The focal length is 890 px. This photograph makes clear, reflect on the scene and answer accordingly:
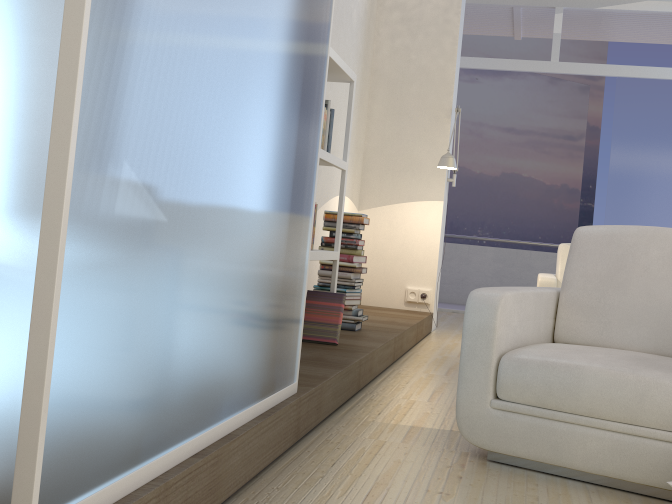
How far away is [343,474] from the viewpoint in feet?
8.77

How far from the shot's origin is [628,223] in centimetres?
949

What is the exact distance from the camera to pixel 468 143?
49.8 feet

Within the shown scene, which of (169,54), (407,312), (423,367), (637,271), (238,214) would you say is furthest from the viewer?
(407,312)

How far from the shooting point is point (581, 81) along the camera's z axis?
16855 millimetres

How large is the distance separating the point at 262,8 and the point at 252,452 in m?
1.20

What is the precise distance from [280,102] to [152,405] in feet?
3.35

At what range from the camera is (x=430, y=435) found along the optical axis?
333cm

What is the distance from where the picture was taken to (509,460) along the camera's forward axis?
2973 millimetres

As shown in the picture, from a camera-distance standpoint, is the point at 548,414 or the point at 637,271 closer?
the point at 548,414

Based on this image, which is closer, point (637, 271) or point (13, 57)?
point (13, 57)

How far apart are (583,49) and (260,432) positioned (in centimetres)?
1578

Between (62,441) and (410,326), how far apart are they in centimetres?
452

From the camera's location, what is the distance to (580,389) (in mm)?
2812

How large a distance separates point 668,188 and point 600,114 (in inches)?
320

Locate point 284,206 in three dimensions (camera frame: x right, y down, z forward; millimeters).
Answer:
(-154, -137, 2656)

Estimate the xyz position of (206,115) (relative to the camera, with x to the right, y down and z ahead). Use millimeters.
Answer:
(-286, -302, 1955)

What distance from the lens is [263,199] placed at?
8.00ft

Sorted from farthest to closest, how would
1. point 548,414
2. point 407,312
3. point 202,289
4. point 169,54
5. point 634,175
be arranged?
point 634,175, point 407,312, point 548,414, point 202,289, point 169,54

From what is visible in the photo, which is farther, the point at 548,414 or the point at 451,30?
the point at 451,30

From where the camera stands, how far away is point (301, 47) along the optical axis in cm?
266

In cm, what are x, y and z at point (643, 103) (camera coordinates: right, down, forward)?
(333, -161, 946)

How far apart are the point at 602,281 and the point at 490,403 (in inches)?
29.5
